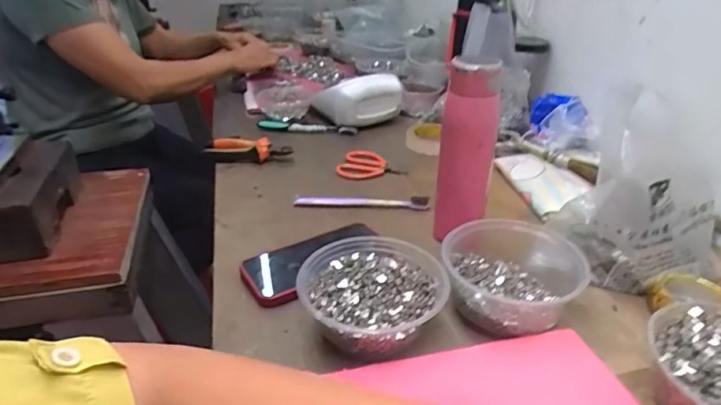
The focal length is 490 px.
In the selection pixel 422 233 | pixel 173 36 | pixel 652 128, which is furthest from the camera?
pixel 173 36

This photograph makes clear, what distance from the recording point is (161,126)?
1.183 metres

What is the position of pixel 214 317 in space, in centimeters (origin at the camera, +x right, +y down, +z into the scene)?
(-14.7, 11.7, 49.7)

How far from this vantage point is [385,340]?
420 mm

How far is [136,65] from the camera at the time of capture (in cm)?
97.8

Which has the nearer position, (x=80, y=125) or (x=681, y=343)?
(x=681, y=343)

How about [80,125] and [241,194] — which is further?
[80,125]

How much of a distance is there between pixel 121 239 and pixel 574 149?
721mm

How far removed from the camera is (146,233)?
861 mm

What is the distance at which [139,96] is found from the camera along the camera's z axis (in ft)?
3.531

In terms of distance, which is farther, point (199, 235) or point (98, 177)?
point (199, 235)

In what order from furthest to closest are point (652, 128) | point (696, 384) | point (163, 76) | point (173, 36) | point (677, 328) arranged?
point (173, 36) > point (163, 76) > point (652, 128) > point (677, 328) > point (696, 384)

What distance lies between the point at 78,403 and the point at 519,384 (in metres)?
0.350

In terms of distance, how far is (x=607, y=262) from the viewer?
546 mm

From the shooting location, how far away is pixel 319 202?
0.684 metres

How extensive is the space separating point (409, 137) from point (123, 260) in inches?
19.92

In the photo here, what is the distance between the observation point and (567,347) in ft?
1.487

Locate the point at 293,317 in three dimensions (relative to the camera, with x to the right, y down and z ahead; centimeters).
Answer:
(-6.6, 11.5, 48.7)

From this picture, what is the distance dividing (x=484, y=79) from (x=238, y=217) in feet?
1.185

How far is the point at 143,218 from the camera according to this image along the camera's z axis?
2.731ft

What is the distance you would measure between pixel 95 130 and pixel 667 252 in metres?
1.112

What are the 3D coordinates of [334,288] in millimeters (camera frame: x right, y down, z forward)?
(-25, 81, 463)

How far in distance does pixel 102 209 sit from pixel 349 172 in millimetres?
380
